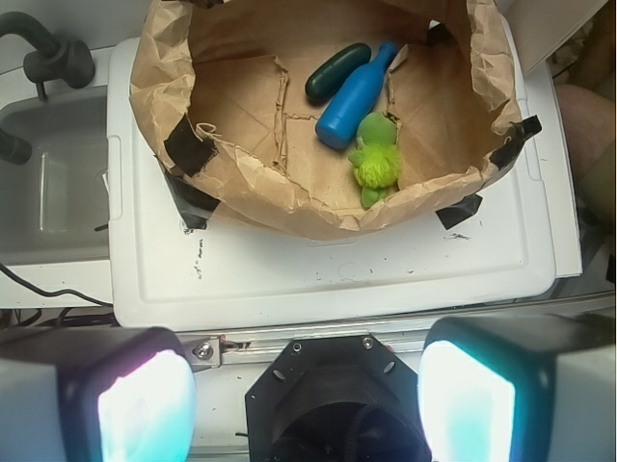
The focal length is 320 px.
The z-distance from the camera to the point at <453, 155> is 291 mm.
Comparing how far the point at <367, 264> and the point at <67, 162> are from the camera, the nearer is the point at <367, 264>.
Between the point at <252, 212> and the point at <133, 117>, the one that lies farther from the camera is the point at <133, 117>.
